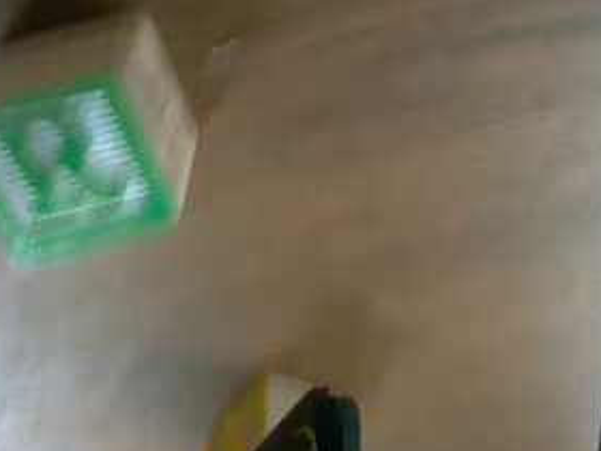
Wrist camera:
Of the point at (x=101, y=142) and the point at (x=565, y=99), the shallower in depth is the point at (x=101, y=142).
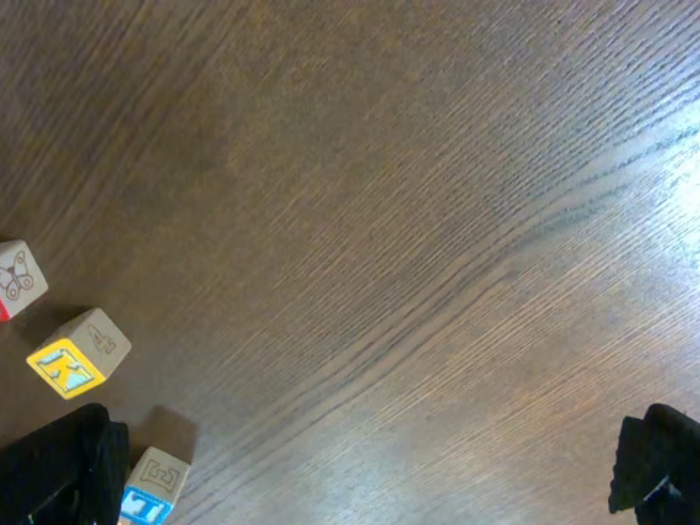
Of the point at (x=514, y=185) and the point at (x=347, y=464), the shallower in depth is the point at (x=514, y=185).
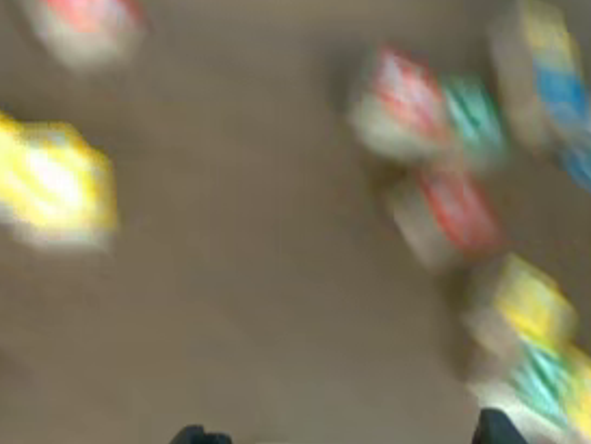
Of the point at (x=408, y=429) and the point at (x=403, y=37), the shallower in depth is the point at (x=408, y=429).
